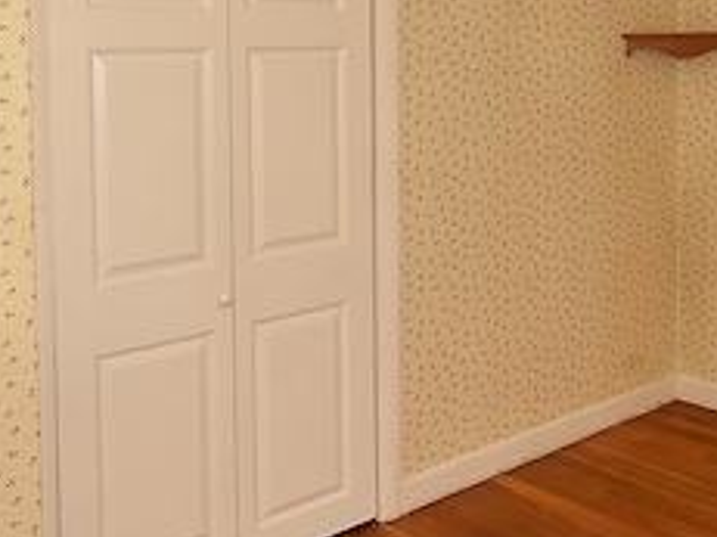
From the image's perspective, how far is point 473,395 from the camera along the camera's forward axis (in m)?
4.28

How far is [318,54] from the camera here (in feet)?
12.1

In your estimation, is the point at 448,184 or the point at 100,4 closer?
the point at 100,4

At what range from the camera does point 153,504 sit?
136 inches

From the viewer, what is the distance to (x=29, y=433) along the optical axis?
111 inches

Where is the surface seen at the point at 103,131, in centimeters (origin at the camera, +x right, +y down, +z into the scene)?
(-70, -38, 326)

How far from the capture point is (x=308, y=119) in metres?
3.68

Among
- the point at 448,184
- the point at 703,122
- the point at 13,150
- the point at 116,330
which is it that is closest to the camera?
the point at 13,150

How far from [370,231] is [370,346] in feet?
1.34

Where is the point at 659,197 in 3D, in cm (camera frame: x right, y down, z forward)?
(140, -33, 497)

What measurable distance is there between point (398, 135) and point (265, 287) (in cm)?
73

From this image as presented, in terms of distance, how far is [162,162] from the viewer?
338 cm

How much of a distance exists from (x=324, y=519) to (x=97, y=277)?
119 cm

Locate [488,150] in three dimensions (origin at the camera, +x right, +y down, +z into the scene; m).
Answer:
(0.51, -0.45, 4.22)

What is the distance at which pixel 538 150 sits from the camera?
14.4ft

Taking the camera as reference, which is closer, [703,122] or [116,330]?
[116,330]

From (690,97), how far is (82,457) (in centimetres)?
316

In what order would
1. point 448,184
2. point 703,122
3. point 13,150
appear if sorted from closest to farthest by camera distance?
1. point 13,150
2. point 448,184
3. point 703,122

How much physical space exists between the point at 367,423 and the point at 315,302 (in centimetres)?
51

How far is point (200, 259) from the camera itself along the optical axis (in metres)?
3.49

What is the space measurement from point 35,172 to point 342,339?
1.30 meters

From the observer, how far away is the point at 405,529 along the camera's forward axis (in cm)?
395
